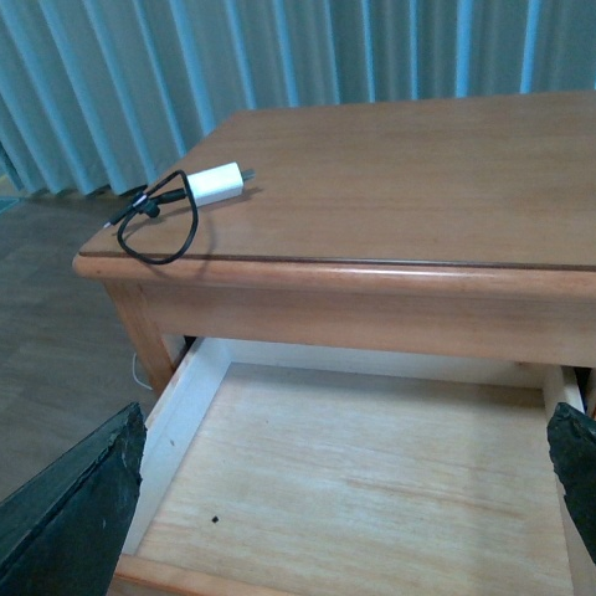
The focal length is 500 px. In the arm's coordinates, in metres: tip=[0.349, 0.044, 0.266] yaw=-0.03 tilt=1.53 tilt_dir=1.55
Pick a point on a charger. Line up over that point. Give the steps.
Charger: pixel (217, 184)
Going straight down, the gripper lands: below the image
Gap right in the image ≈ -0.092 m
Gap up in the image ≈ 0.355 m
Image right, in the arm's axes = (cos(yaw), sin(yaw)) = (cos(-0.03), sin(-0.03)) = (1.000, -0.030)
Image up, in the arm's axes = (-sin(yaw), cos(yaw)) = (0.030, 1.000)
Move = gap right × image right + gap up × image up = -0.092 × (1.000, -0.030) + 0.355 × (0.030, 1.000) = (-0.081, 0.358) m
Goal = tip + move = (0.349, 0.044) + (-0.081, 0.358) = (0.268, 0.402) m
Distance to move = √((-0.081)² + 0.358²) = 0.367 m
Lined up to begin with (within 0.02 m)? 0.367 ≥ 0.02, so no
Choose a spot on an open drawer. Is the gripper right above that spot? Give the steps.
Open drawer: pixel (186, 411)
Going straight down, the gripper lands: below the image
Gap right in the image ≈ -0.157 m
Gap up in the image ≈ 0.276 m
Image right, in the arm's axes = (cos(yaw), sin(yaw)) = (cos(-0.03), sin(-0.03)) = (1.000, -0.030)
Image up, in the arm's axes = (-sin(yaw), cos(yaw)) = (0.030, 1.000)
Move = gap right × image right + gap up × image up = -0.157 × (1.000, -0.030) + 0.276 × (0.030, 1.000) = (-0.149, 0.281) m
Goal = tip + move = (0.349, 0.044) + (-0.149, 0.281) = (0.200, 0.325) m
Distance to move = √((-0.149)² + 0.281²) = 0.318 m
Lined up (within 0.02 m)? 0.318 ≥ 0.02, so no
